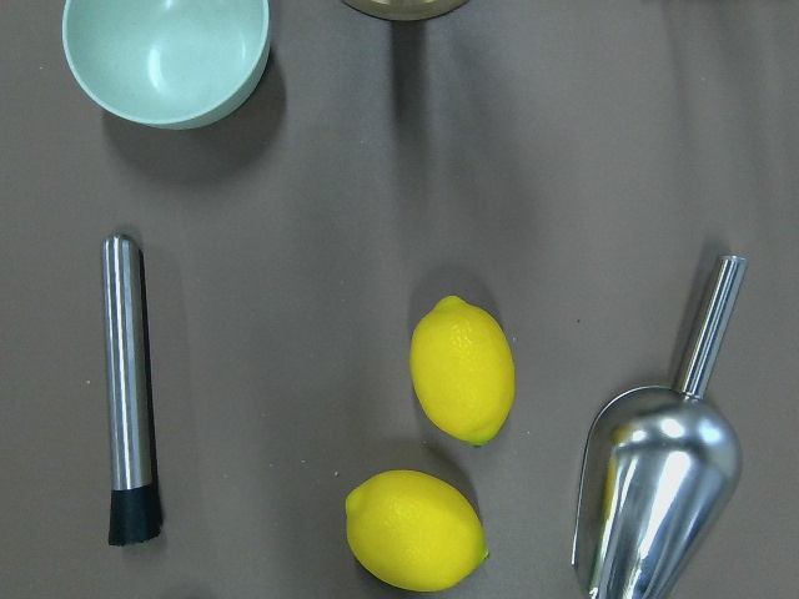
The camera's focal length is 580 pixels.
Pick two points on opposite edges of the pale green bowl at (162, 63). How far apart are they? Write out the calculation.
Actual size: about 12.5 cm
Opposite edges: (69, 64), (265, 64)
Size in pixels = 265 - 69 = 196 px
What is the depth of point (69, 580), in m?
0.399
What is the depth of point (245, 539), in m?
0.395
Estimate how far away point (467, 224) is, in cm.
40.4
